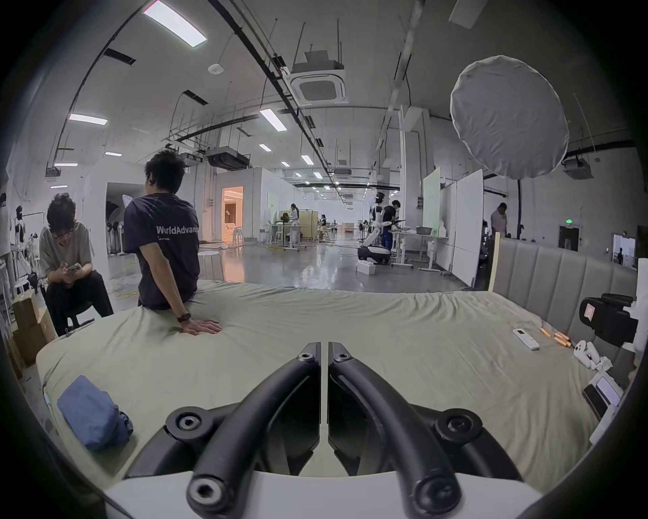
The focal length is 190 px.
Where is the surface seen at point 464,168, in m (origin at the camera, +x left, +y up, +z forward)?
(-5.001, 3.257, 5.130)

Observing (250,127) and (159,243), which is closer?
(159,243)

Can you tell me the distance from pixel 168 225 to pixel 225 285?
1.714ft

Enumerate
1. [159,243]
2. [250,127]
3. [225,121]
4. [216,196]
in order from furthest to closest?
[216,196], [250,127], [225,121], [159,243]

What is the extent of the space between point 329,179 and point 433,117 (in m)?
4.612

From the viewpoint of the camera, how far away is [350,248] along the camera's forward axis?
19.670 feet

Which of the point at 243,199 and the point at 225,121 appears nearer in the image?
the point at 225,121

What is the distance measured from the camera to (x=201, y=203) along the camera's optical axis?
6281 mm

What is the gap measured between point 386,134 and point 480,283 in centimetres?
590.8

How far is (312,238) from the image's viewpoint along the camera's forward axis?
6.979 metres

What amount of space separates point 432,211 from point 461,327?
12.450ft

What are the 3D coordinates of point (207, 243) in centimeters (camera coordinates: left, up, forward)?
(451.8, 66.8, 654.7)

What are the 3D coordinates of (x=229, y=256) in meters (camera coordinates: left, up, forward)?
(2.460, 0.098, 4.621)

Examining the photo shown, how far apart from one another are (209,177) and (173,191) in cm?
753.5

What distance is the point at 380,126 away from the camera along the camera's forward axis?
5.626 metres

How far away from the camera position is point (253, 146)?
6576mm

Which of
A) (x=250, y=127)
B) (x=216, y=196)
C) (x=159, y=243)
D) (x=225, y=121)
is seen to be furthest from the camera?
(x=216, y=196)

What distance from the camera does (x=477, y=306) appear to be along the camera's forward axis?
74.5 centimetres

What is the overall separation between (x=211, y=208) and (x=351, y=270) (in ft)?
21.132

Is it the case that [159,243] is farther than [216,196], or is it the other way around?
[216,196]

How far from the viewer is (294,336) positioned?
1.927ft

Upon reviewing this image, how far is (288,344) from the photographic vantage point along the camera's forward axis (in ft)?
1.751

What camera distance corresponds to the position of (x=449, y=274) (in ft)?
10.729
